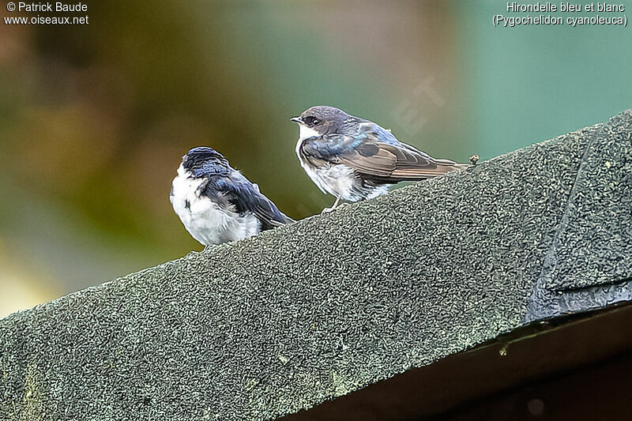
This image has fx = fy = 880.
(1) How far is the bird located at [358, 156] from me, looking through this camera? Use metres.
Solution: Approximately 0.523 m.
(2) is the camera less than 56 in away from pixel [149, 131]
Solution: yes
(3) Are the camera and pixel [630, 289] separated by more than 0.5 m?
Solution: no
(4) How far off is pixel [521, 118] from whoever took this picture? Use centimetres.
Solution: Close to 66.2 cm.
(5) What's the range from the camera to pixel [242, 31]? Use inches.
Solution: Close to 27.8 in.
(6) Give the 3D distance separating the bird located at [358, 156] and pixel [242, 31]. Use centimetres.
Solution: ~23.0 cm
